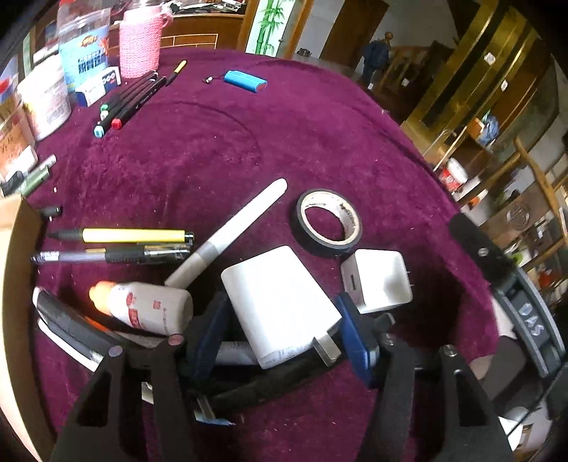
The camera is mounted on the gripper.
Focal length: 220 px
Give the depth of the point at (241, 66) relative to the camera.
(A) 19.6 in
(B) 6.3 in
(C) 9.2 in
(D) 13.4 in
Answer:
D
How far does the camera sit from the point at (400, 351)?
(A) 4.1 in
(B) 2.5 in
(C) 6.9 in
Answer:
B
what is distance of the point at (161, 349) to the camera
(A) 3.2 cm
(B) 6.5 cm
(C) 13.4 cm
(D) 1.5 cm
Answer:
B
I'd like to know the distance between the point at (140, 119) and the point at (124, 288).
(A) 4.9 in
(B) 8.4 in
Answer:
B
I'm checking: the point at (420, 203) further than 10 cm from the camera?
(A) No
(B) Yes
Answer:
B
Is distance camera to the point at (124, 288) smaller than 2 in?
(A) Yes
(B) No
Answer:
B
